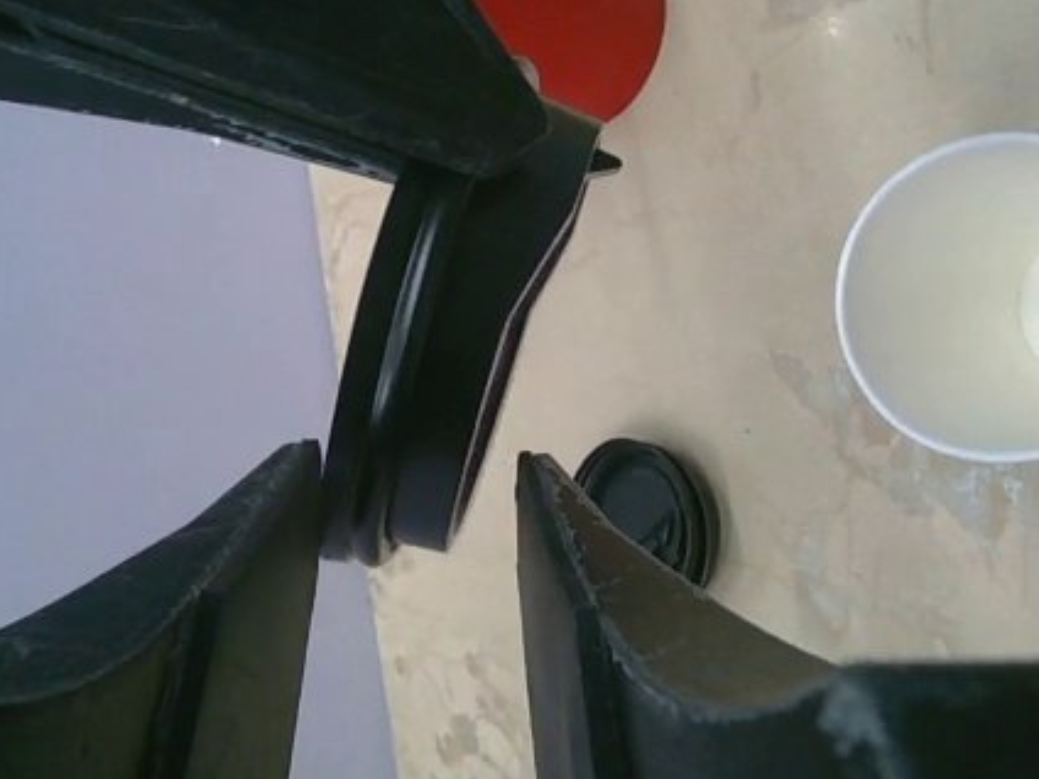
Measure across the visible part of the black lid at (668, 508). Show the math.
True span ≈ 8.0 cm
Endpoints: (592, 453), (719, 546)
Span in pixels = √((719 - 592)² + (546 - 453)²) = 157 px
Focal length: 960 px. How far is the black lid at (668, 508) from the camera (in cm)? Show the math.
Depth = focal length · true span / span in pixels = 960 · 8.0 / 157 = 48.9 cm
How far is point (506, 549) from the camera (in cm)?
57.1
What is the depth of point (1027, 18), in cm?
35.1
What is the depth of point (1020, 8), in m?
0.35
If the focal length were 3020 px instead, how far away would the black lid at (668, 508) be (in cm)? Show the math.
Depth = focal length · true span / span in pixels = 3020 · 8.0 / 157 = 153.9 cm
